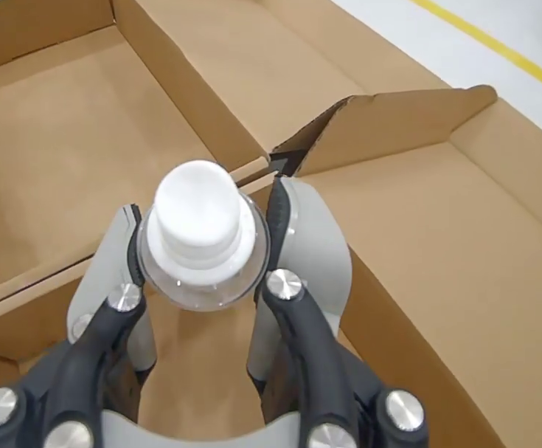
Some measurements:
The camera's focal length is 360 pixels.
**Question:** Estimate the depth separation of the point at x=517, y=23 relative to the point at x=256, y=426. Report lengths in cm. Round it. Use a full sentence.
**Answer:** The point at x=517, y=23 is farther from the camera than the point at x=256, y=426 by 154 cm.

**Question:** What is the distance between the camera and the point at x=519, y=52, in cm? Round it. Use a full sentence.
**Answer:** The point at x=519, y=52 is at a depth of 161 cm.

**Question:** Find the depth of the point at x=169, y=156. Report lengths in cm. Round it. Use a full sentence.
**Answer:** The point at x=169, y=156 sits 31 cm from the camera.

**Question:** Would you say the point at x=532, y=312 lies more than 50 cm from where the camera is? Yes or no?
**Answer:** no

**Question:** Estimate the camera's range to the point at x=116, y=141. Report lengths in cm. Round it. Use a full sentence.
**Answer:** The distance between the lens and the point at x=116, y=141 is 31 cm.

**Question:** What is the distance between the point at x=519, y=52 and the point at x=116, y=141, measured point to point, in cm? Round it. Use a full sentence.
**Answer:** The point at x=519, y=52 and the point at x=116, y=141 sit about 192 cm from each other.

